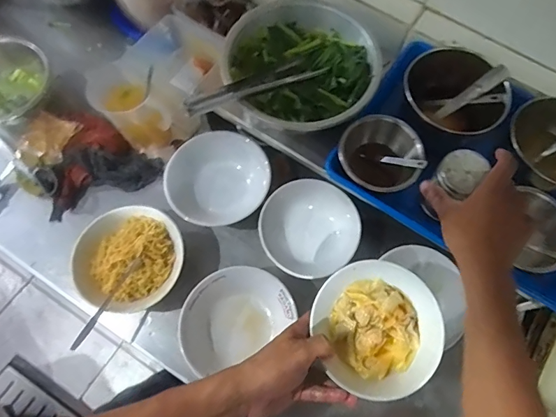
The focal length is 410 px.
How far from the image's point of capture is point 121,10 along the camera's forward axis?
31.16 inches

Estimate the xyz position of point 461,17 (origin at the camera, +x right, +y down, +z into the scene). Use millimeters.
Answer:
(296, -307, 630)

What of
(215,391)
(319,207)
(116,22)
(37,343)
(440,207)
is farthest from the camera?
(37,343)

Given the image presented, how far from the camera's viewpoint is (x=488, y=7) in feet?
2.038

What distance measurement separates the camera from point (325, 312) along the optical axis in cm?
49.5

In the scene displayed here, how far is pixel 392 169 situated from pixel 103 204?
0.470 meters

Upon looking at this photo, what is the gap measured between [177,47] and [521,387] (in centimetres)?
73.5

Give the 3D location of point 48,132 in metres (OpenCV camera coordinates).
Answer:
(-0.372, -0.126, 0.717)

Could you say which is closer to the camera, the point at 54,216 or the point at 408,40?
the point at 408,40

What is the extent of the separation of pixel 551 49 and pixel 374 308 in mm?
513

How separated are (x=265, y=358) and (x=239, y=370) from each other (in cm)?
3.0

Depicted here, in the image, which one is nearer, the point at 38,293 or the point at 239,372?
the point at 239,372

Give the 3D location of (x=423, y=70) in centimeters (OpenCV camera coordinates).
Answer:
(20.9, -19.8, 56.7)

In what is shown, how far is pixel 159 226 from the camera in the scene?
64.1 cm

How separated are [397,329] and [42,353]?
1488mm

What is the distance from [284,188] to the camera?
0.651 metres

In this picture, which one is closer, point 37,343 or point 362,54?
point 362,54

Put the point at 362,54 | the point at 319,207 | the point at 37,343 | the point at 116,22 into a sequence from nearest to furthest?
the point at 362,54 < the point at 319,207 < the point at 116,22 < the point at 37,343

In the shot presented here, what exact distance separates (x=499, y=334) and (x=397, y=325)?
14.3cm

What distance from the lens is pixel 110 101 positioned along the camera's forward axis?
2.213 ft

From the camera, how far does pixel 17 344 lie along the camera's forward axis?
158.4 cm

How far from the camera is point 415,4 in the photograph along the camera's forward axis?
2.112ft

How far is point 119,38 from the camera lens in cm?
87.4
